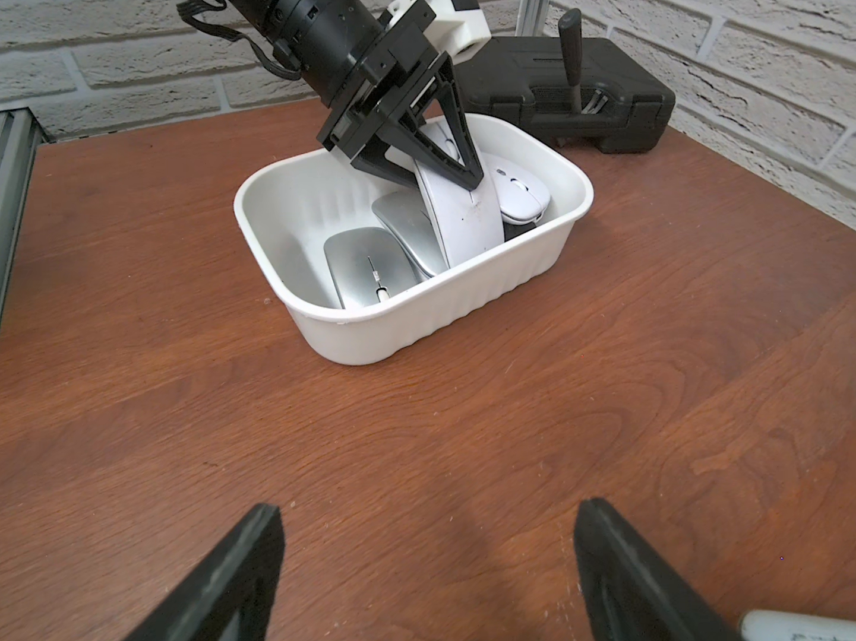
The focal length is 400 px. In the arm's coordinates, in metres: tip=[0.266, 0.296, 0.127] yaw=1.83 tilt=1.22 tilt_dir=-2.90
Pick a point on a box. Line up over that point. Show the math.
Box: pixel (436, 312)
Going straight down, the gripper lands at: (416, 608)
Error right in the image: about 0.006 m
Error up in the image: about 0.141 m
Image right, in the arm's axes = (cos(yaw), sin(yaw)) = (cos(1.83), sin(1.83)) = (-0.256, 0.967)
Image up, in the arm's axes = (-sin(yaw), cos(yaw)) = (-0.967, -0.256)
Move = error right * image right + error up * image up = 0.006 * (-0.256, 0.967) + 0.141 * (-0.967, -0.256) = (-0.138, -0.030) m
New position = tip + move = (0.266, 0.296) + (-0.138, -0.030) = (0.128, 0.266) m
Length of the move = sqrt((-0.138)^2 + (-0.030)^2) = 0.141 m
Lined up to begin with (within 0.02 m)? 0.141 >= 0.02, so no
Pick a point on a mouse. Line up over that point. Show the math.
Mouse: pixel (468, 220)
Going straight down, the gripper lands at: (416, 608)
Error right in the image: about 0.027 m
Error up in the image: about 0.207 m
Image right, in the arm's axes = (cos(yaw), sin(yaw)) = (cos(1.83), sin(1.83)) = (-0.256, 0.967)
Image up, in the arm's axes = (-sin(yaw), cos(yaw)) = (-0.967, -0.256)
Move = error right * image right + error up * image up = 0.027 * (-0.256, 0.967) + 0.207 * (-0.967, -0.256) = (-0.207, -0.027) m
New position = tip + move = (0.266, 0.296) + (-0.207, -0.027) = (0.059, 0.269) m
Length of the move = sqrt((-0.207)^2 + (-0.027)^2) = 0.209 m
Lined up to begin with (within 0.02 m)? 0.209 >= 0.02, so no
